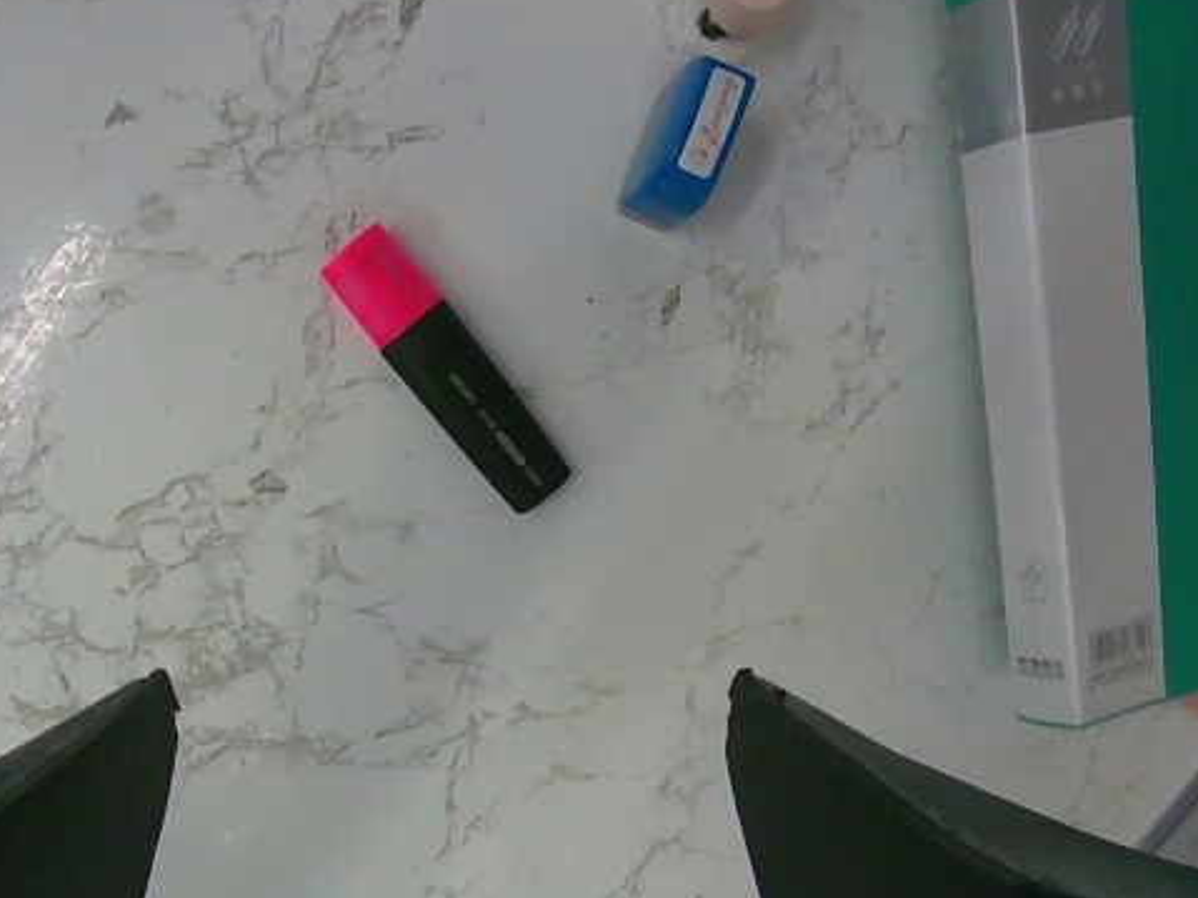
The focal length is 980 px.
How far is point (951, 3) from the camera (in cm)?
29.3
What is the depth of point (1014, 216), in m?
0.294
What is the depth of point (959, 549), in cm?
35.6
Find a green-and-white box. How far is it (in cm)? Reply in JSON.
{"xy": [1111, 113], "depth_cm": 29.0}
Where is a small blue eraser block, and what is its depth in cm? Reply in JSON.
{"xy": [696, 121], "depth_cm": 27.8}
